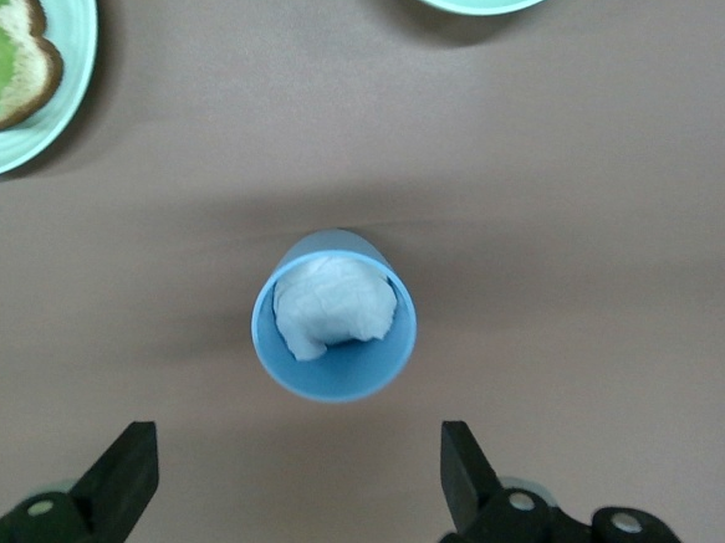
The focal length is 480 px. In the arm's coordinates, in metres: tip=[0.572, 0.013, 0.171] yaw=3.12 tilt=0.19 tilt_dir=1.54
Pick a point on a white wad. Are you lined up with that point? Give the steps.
White wad: pixel (332, 307)
Spot straight below the gripper: (311, 314)
Gap right in the picture ≈ 0.012 m
Gap up in the picture ≈ 0.003 m
Picture right, in the arm's axes = (cos(yaw), sin(yaw)) = (cos(3.12), sin(3.12)) = (-1.000, 0.022)
Picture up, in the arm's axes = (-sin(yaw), cos(yaw)) = (-0.022, -1.000)
Move = gap right × picture right + gap up × picture up = 0.012 × (-1.000, 0.022) + 0.003 × (-0.022, -1.000) = (-0.012, -0.003) m
Target = tip + move = (0.572, 0.013) + (-0.012, -0.003) = (0.560, 0.010) m
Distance to move = √((-0.012)² + (-0.003)²) = 0.012 m
Lined up (within 0.02 m)? 0.012 < 0.02, so yes
